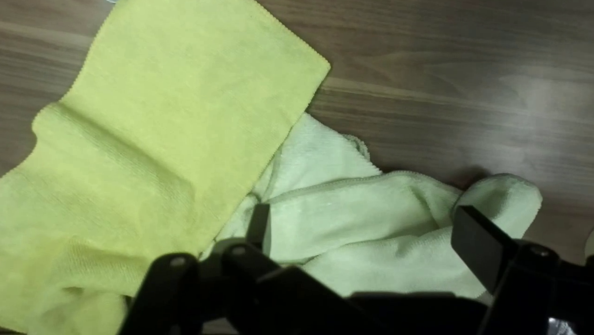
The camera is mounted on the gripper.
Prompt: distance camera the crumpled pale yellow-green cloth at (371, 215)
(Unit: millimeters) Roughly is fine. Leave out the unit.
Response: 292

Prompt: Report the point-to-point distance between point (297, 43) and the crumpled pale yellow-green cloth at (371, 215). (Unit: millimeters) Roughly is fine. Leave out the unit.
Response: 153

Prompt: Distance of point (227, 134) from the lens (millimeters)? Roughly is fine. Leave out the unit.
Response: 273

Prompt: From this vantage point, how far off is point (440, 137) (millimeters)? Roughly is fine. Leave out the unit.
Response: 299

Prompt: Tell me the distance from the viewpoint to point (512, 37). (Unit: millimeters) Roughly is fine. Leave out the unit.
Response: 289

